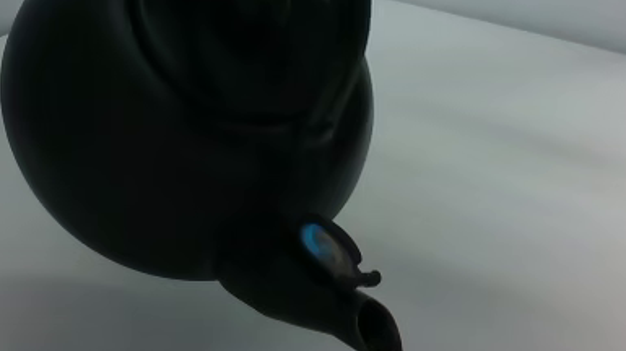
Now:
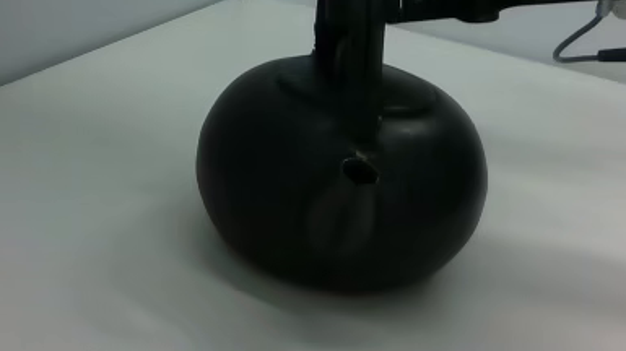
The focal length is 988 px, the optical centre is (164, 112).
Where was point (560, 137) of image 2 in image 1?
[512, 97]
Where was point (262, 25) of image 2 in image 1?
out of view
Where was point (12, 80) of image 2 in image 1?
out of view
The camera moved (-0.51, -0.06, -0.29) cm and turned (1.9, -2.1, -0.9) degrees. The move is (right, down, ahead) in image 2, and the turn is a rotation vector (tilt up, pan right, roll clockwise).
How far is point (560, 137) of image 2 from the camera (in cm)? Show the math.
Same point in image 1: (512, 97)
Lens distortion: small
Without the rotation = (512, 97) rotated by (-1.9, 2.1, 0.9) degrees = (553, 136)
Shift in x = 553 - 560 = -7 px, too small to triangulate
Estimated depth: about 66.2 cm
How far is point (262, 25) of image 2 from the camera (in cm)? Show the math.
Same point in image 1: out of view, so can't triangulate
Estimated depth: about 84.0 cm
